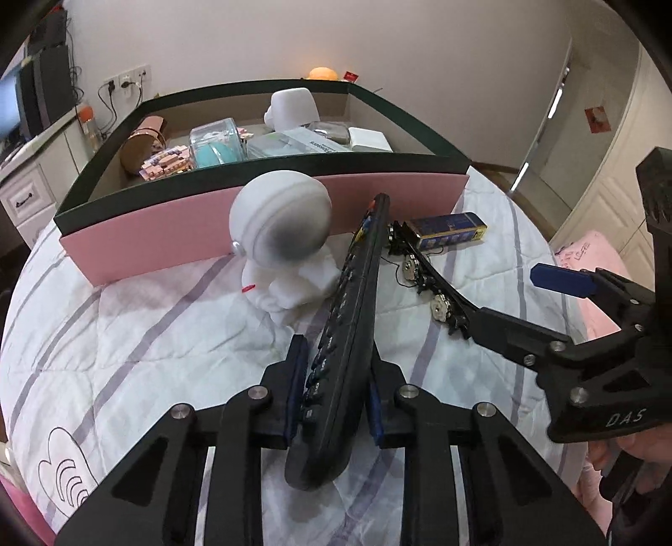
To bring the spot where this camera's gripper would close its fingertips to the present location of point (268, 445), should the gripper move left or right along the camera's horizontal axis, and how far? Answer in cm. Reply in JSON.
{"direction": "left", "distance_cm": 1.7}

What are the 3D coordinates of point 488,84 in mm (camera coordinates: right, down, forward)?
(1249, -1514, 1320)

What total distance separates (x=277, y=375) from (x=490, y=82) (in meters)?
2.373

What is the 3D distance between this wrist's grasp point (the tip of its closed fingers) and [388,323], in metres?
0.034

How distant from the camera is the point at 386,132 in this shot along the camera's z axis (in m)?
0.245

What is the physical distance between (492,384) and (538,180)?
13.049 ft

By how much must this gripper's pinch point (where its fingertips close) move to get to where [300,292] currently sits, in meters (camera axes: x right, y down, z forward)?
(-0.013, -0.028, -0.018)

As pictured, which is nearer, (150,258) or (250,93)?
(150,258)

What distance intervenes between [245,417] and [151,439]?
30 mm

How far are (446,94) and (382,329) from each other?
1.957m

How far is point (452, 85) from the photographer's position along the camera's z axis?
1.297m

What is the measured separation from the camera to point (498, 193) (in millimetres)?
258

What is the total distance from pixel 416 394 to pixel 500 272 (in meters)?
0.151

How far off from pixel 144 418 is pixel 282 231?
0.108 metres

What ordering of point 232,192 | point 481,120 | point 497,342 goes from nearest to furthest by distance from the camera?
1. point 497,342
2. point 232,192
3. point 481,120

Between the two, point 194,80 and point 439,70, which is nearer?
point 194,80

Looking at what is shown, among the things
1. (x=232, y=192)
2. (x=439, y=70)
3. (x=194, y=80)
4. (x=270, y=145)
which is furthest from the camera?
(x=439, y=70)

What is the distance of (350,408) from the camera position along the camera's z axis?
0.071m

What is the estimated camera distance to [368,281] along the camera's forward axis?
0.323 feet

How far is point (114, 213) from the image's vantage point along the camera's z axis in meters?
0.096

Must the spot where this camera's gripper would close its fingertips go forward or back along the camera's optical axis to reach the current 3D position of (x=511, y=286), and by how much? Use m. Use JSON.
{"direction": "forward", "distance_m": 0.033}

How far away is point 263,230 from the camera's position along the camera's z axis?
9.7 cm

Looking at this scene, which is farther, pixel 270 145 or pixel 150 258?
pixel 270 145

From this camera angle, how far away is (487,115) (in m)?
1.584

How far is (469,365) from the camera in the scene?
4.85 inches

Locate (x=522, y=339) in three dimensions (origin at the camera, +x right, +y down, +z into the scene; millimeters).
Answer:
(80, 26, 84)

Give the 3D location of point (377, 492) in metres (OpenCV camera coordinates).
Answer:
(0.021, 0.092, 0.081)
